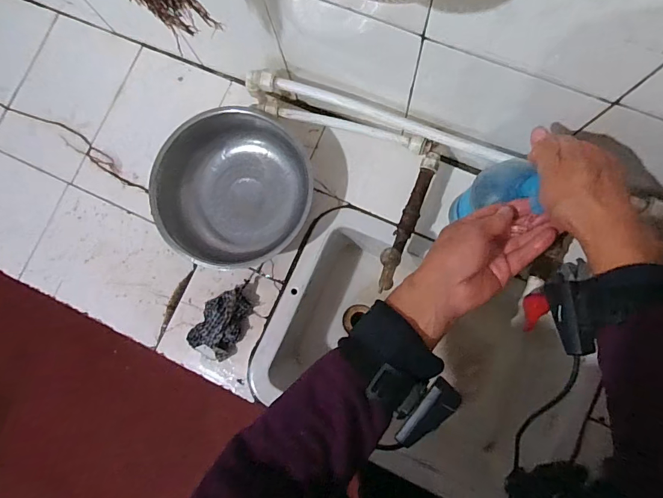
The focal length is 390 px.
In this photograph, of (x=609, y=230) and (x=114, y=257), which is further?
(x=114, y=257)

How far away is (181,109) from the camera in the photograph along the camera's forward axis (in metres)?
0.783

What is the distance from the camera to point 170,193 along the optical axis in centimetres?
69.8

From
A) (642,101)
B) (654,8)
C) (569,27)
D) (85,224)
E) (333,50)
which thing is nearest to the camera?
(654,8)

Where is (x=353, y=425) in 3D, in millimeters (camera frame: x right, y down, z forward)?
(20, 161, 359)

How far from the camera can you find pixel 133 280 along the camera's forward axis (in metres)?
0.747

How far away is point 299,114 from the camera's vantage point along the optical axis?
679mm

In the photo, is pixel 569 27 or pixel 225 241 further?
pixel 225 241

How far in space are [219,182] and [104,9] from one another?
0.401 m

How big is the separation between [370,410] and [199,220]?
19.34 inches

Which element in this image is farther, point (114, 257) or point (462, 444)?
point (462, 444)

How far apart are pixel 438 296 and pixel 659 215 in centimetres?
34.6

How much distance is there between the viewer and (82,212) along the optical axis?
786 mm

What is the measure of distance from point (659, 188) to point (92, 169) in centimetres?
94.3

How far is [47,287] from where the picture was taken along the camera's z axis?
0.783 meters

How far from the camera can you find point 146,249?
2.468ft

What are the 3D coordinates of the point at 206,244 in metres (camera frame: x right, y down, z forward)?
(-0.227, -0.007, 0.709)

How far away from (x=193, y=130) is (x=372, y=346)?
0.520 m

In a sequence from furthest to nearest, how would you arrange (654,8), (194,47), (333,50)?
(194,47) > (333,50) > (654,8)

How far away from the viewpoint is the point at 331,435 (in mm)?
352

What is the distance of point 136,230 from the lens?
76.3 cm

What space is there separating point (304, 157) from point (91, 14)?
0.549 metres

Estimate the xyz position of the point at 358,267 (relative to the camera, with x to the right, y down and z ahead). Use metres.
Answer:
(0.061, 0.040, 0.873)
